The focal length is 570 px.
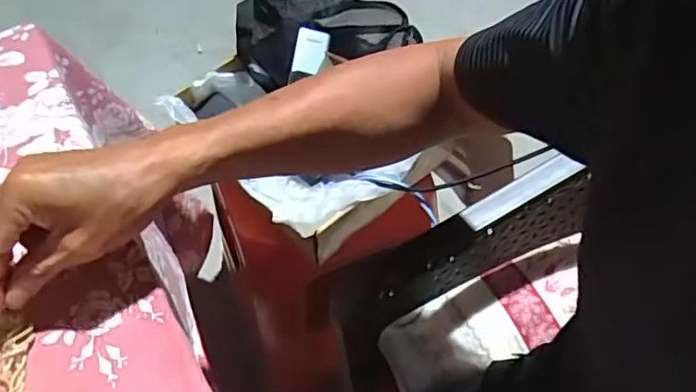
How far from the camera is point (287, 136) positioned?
39.3cm

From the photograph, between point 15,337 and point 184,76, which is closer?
point 15,337

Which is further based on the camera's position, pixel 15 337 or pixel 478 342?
pixel 478 342

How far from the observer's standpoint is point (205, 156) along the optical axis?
0.360 meters

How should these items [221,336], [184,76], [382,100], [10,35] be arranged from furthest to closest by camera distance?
[184,76] > [221,336] > [10,35] > [382,100]

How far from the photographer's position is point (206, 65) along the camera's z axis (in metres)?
1.736

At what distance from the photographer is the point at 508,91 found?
0.350 m

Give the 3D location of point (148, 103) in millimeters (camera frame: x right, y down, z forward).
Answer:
(-637, -296, 1736)

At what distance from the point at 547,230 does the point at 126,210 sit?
445 mm

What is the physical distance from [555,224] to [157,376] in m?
0.432

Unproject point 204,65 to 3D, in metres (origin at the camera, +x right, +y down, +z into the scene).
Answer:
(-0.455, -0.412, 1.722)

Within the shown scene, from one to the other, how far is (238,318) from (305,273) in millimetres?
409

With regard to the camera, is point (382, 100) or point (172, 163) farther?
point (382, 100)

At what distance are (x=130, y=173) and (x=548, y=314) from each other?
49.0 centimetres

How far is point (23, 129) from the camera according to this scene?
48.1 cm

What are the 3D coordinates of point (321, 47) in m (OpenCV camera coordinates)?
(-0.040, -0.219, 0.816)

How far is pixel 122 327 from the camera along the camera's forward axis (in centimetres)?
37.8

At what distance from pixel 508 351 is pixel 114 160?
1.541 feet

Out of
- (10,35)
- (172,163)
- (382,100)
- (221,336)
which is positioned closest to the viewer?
(172,163)

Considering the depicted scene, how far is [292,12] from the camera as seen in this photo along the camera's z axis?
0.856m

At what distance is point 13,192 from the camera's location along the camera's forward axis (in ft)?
1.047

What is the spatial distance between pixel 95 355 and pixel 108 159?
130 mm

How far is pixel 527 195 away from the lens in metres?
0.571
